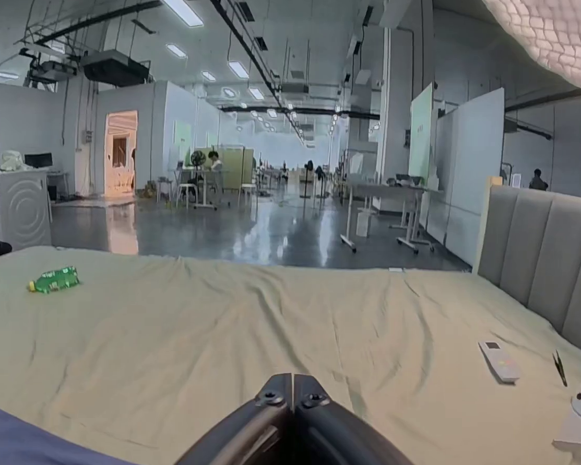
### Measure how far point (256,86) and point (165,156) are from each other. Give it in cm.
The distance is about 304.1 centimetres.

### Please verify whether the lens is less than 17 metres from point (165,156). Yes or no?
yes

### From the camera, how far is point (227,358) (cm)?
It's roughly 49.3 centimetres from the lens.

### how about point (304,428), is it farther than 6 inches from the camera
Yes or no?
no

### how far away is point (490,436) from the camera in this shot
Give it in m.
Its depth is about 0.293 metres.

